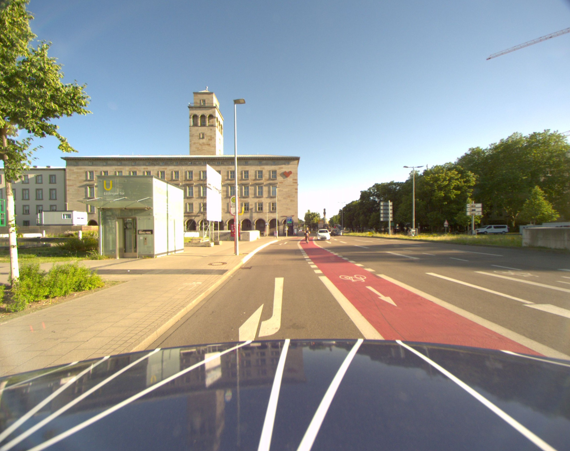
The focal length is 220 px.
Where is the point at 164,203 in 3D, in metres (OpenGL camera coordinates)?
(-6.75, 1.21, -12.30)

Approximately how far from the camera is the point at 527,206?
2702 centimetres

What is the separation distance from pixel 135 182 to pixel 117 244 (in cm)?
333

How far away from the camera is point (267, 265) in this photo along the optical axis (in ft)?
33.5

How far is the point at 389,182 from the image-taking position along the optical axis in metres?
72.1

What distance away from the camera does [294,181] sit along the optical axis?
56098mm

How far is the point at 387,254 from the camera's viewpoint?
12.6 m

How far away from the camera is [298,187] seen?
5610cm

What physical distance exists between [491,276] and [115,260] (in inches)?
622

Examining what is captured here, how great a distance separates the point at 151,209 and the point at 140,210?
50cm

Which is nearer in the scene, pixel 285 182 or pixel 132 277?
pixel 132 277

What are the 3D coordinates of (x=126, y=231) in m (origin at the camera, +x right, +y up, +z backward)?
(-8.70, -0.32, -11.99)

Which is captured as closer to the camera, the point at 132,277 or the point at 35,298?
the point at 35,298

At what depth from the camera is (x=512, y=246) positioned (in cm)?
1284

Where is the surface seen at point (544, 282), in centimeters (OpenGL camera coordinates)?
(718, -157, -582)

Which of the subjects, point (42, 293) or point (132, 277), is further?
point (132, 277)

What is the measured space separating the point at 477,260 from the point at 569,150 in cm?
9039

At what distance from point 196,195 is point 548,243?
58283mm

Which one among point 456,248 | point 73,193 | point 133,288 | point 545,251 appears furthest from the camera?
point 73,193

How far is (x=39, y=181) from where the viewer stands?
5930cm

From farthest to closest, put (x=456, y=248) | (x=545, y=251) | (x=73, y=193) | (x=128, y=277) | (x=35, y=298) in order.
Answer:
1. (x=73, y=193)
2. (x=456, y=248)
3. (x=545, y=251)
4. (x=128, y=277)
5. (x=35, y=298)

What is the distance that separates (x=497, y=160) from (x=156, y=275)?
78841 millimetres

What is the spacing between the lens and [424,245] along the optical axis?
56.7ft
